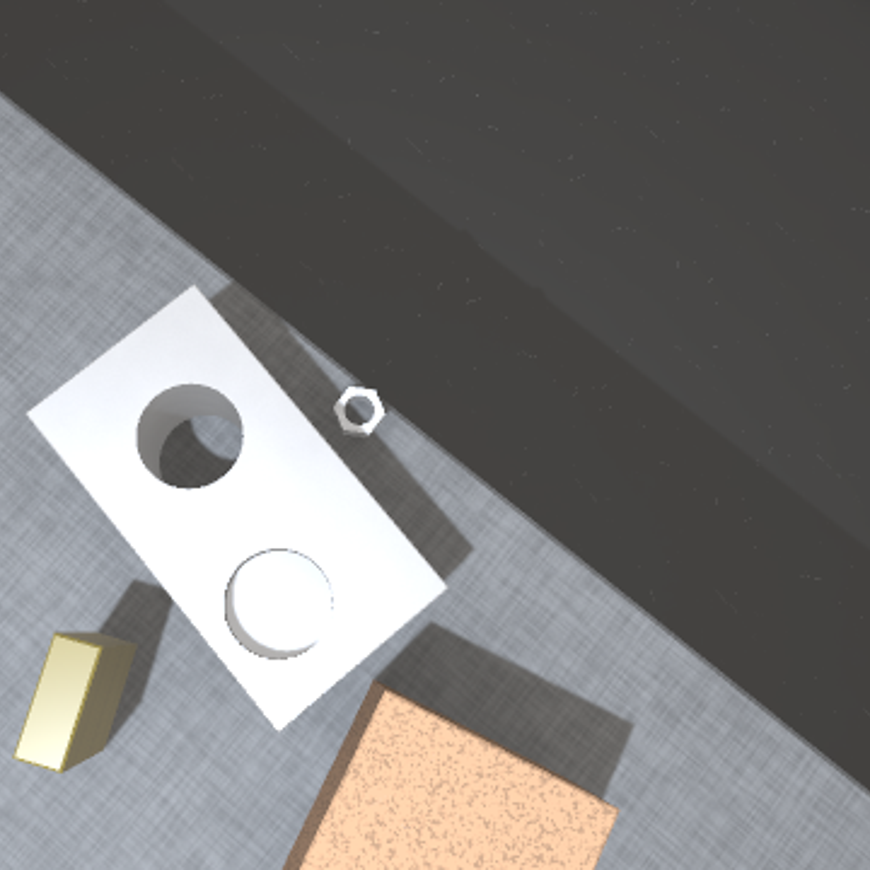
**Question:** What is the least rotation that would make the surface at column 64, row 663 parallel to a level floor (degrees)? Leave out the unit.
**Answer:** 0

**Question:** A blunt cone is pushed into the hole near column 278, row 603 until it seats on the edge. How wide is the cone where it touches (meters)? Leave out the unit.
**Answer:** 0.034

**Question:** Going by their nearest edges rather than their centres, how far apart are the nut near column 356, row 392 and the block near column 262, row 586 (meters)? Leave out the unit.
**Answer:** 0.012

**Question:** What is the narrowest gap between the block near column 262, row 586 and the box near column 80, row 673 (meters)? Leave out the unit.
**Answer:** 0.023

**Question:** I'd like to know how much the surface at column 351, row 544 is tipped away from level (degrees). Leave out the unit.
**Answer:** 0

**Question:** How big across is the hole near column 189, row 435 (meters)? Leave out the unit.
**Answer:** 0.034

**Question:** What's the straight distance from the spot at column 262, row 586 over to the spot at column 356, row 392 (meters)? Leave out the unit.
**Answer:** 0.082

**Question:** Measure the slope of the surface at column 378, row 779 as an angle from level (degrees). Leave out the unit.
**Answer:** 0

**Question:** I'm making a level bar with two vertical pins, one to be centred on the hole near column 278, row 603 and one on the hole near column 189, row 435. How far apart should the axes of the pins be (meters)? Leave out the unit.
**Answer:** 0.059

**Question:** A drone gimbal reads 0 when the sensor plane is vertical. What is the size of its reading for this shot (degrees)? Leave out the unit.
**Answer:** 78

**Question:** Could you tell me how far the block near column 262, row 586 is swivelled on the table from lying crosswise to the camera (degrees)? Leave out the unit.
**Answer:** 49

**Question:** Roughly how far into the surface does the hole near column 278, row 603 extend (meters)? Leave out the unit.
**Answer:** 0.010

